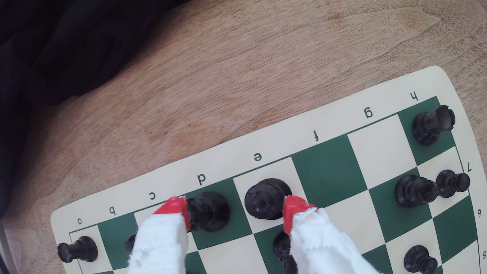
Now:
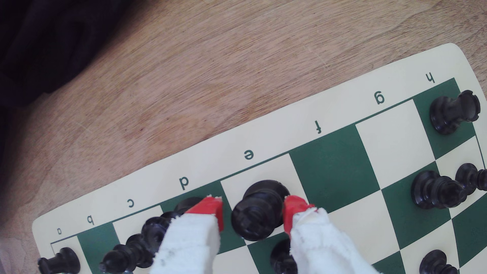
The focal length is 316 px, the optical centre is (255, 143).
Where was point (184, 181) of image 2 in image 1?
[201, 177]
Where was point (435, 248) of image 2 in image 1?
[418, 243]
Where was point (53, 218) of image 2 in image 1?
[74, 209]
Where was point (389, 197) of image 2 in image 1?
[375, 196]
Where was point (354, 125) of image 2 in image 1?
[347, 135]
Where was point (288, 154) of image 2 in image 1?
[290, 157]
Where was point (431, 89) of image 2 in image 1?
[414, 106]
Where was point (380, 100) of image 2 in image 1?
[368, 115]
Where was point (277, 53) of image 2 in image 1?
[284, 73]
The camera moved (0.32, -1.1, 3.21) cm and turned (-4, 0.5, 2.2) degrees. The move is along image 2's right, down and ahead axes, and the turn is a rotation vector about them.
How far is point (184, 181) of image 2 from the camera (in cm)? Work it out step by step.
In image 1: (201, 177)
Lens distortion: small
Corrected for the turn = (201, 177) rotated by (4, -0.5, -2.2) degrees = (199, 157)
Shift in y = 157 - 181 = -24 px
Pixels from centre = 157 - 143 = 14 px
Depth = (focal length * move down - pixels from centre * move ahead) / shift = (316 * (-1.1) - 14 * 3.21) / (-24) = (-347.6 - 44.94) / (-24) = -392.54 / (-24) = 16.4 cm
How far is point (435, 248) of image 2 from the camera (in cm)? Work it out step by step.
In image 1: (418, 243)
Lens distortion: too large to triangulate
Depth ≈ 14.2 cm
